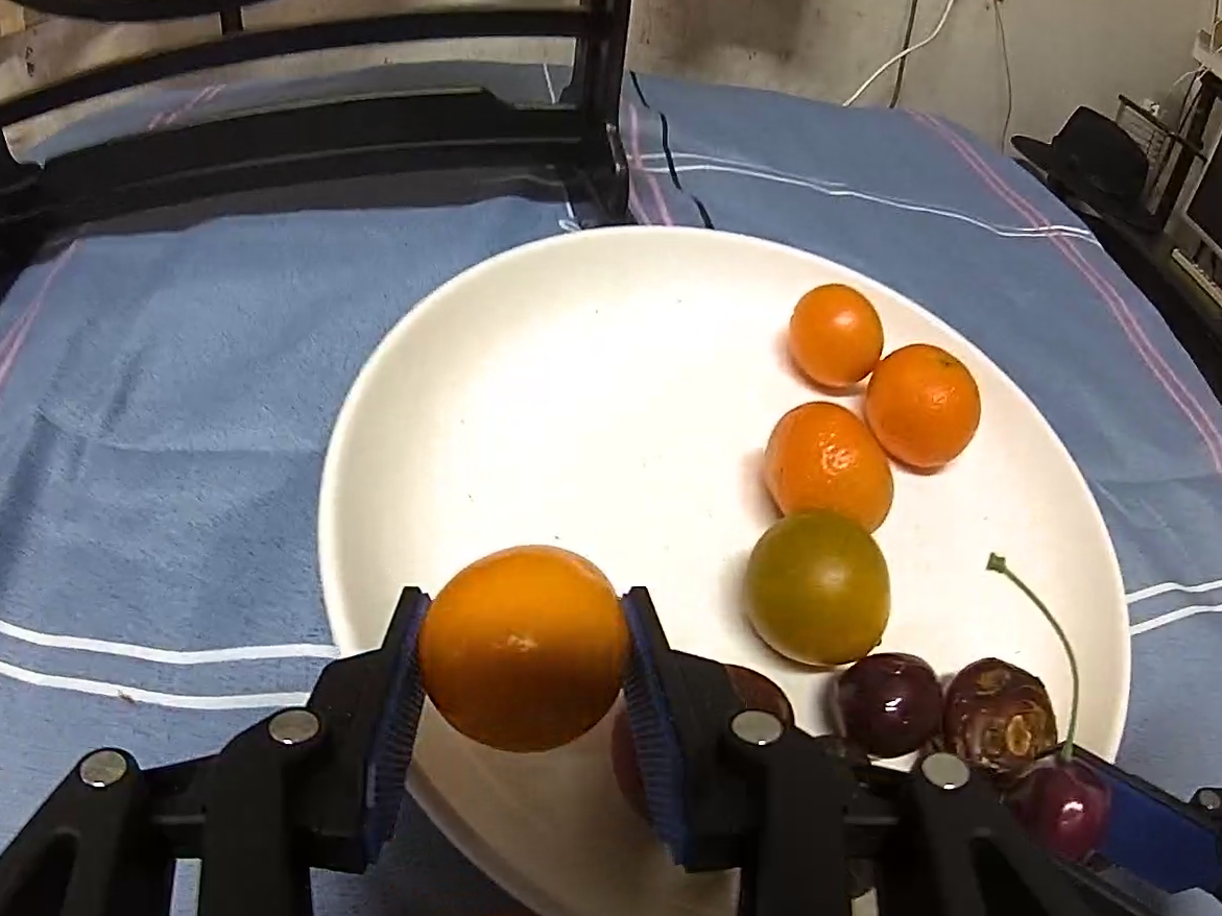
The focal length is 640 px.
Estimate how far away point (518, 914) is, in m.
0.104
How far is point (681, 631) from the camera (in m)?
0.163
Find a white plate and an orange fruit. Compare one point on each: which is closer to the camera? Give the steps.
White plate: pixel (529, 347), depth: about 21.6 cm
Orange fruit: pixel (524, 648), depth: about 9.4 cm
Comparison: 9.4 < 21.6
Answer: orange fruit
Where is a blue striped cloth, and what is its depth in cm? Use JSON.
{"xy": [110, 442], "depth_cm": 20.1}
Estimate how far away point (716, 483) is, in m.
0.197
